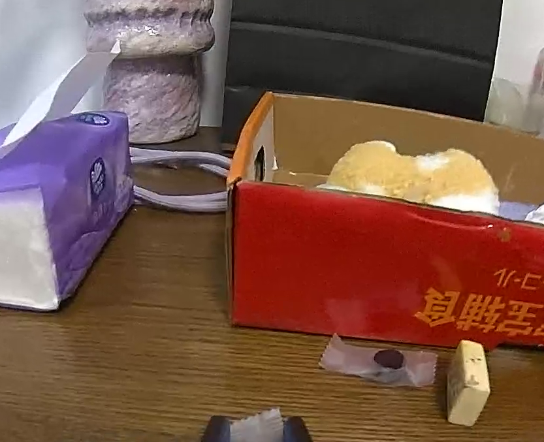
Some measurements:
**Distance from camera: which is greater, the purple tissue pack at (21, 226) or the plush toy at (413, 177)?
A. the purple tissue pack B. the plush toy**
B.

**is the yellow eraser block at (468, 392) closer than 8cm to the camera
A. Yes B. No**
B.

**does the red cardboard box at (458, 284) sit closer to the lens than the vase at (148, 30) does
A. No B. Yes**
B.

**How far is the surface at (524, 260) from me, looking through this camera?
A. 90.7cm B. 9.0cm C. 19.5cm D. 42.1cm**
C.

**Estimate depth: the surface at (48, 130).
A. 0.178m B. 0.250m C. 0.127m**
B.

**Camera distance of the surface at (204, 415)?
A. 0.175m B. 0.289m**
A.

